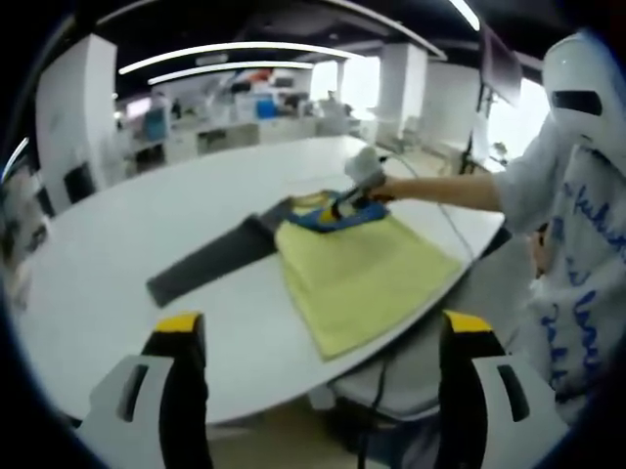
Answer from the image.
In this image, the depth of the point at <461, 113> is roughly 340.2 cm.
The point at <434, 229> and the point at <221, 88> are 660.6 cm apart.
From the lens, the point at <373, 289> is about 36.0 cm away.
